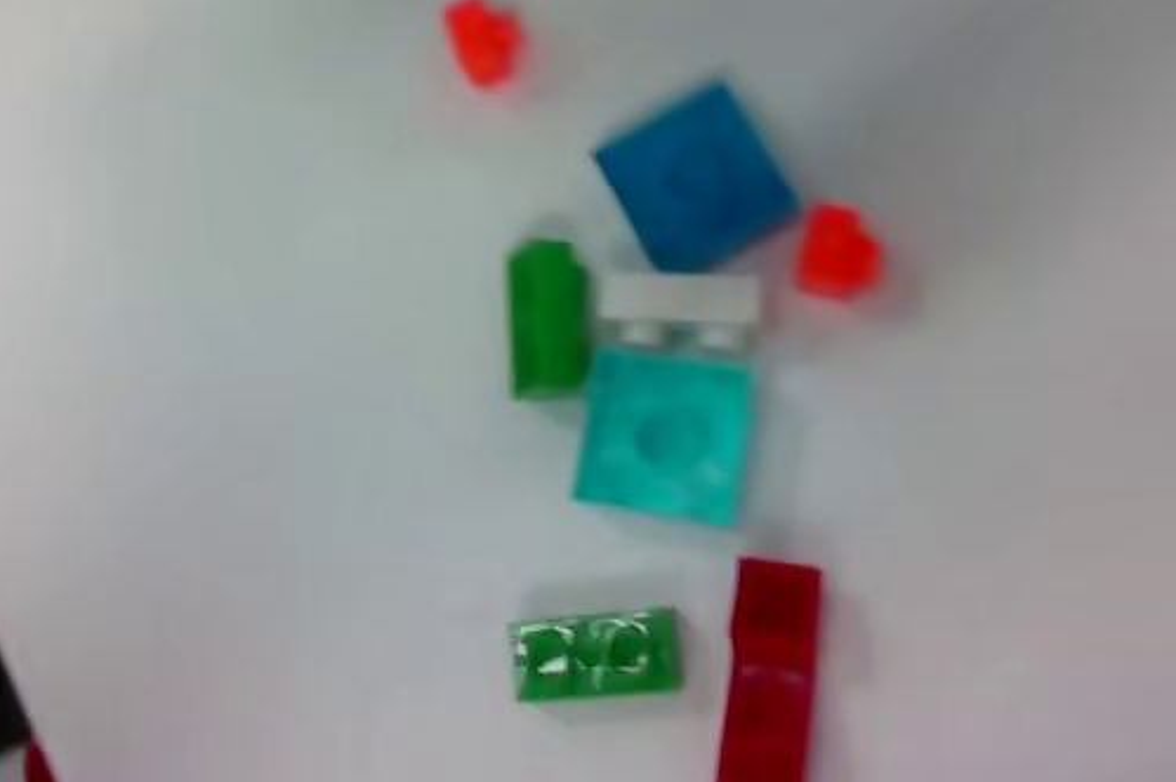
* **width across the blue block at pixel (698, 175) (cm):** 3.2
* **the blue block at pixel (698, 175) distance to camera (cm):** 29.6
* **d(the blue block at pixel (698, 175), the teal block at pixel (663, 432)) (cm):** 5.4
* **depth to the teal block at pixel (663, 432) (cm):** 28.3
